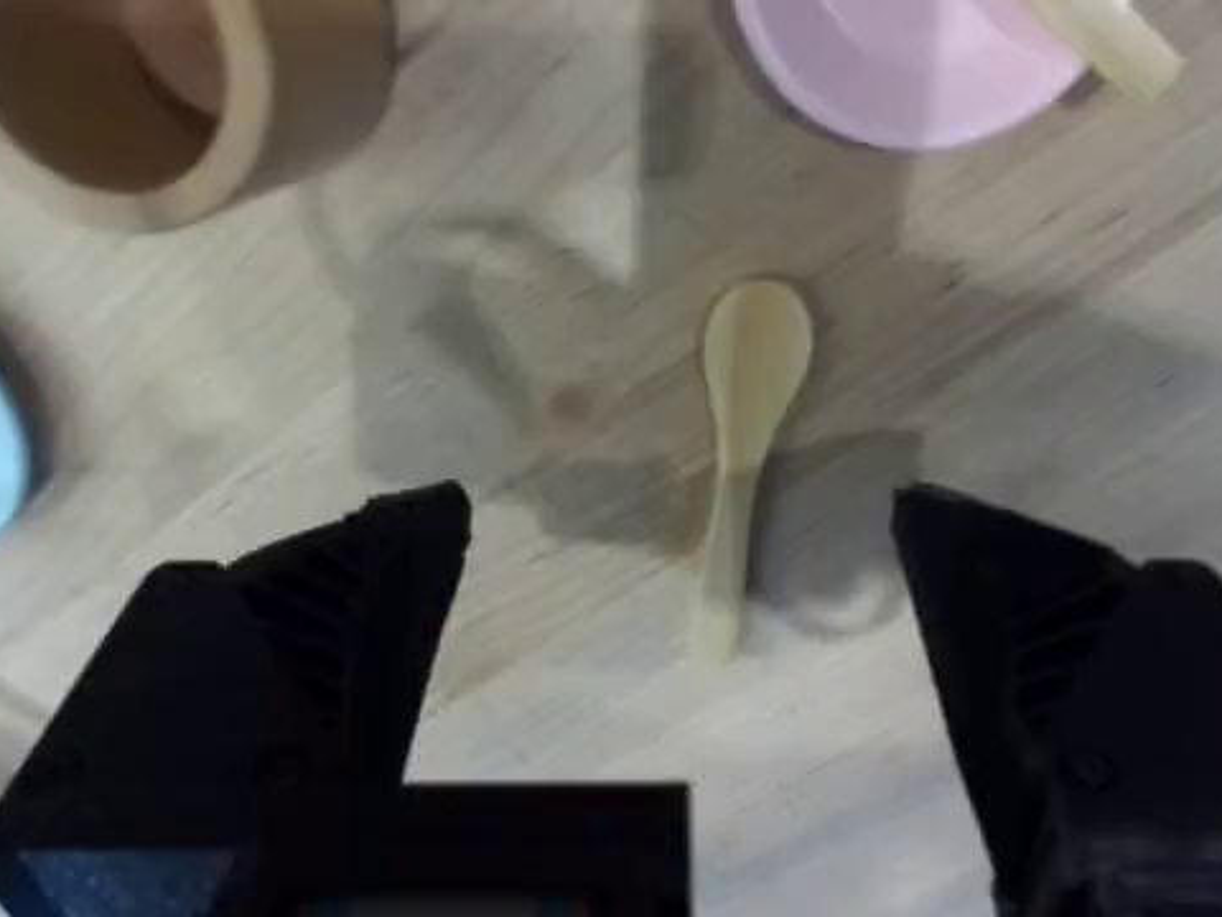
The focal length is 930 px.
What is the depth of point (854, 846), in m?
0.292
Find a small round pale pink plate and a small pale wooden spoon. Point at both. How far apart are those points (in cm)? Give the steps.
Small round pale pink plate: pixel (915, 75), depth ≈ 18.8 cm
Small pale wooden spoon: pixel (757, 334), depth ≈ 21.7 cm
Offset across the image ≈ 5.7 cm
Depth offset = 21.7 − 18.8 = 2.9 cm
Total distance = √(offset across the image² + depth offset²) = √(5.7² + 2.9²) = 6.4 cm
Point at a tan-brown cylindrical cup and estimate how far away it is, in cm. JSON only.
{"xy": [151, 105], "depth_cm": 18.8}
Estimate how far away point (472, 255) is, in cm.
21.7
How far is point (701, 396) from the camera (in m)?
0.229
